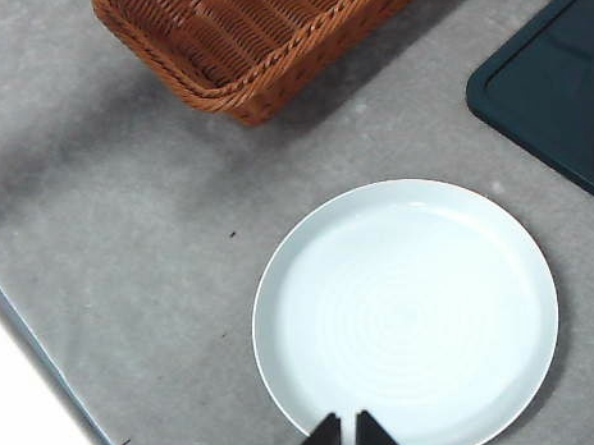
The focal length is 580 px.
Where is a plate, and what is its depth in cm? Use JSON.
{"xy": [309, 372], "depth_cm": 36.2}
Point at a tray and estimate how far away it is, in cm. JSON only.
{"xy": [567, 102], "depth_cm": 40.1}
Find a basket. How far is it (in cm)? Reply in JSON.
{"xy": [245, 40], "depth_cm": 48.0}
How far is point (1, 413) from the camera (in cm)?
40.1
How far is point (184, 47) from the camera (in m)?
0.49
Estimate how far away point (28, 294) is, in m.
0.43
